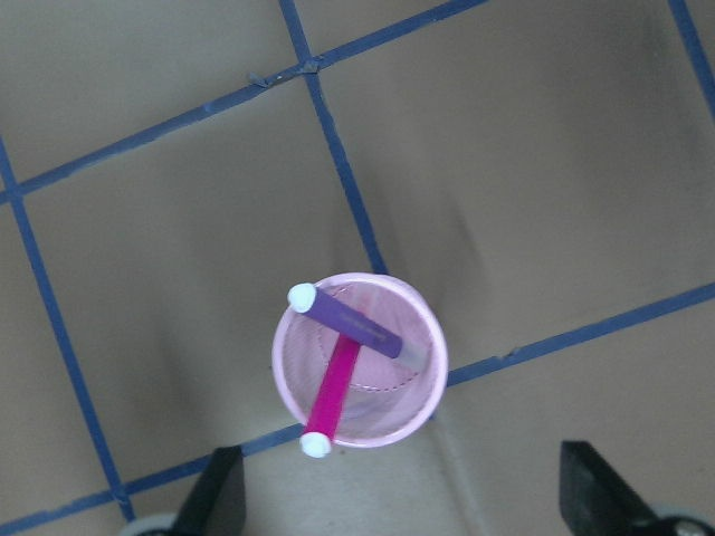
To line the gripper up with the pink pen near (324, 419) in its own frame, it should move 3.0 centimetres to the left and 2.5 centimetres down.
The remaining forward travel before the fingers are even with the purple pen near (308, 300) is 8.8 centimetres.
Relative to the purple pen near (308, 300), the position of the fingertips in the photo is lower.
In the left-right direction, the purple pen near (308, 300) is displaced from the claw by 3.7 centimetres to the left.
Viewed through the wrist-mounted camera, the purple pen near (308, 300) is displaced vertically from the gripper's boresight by 3.4 centimetres up.
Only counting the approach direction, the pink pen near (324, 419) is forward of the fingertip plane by 9.1 centimetres.
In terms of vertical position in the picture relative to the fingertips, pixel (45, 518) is further down.
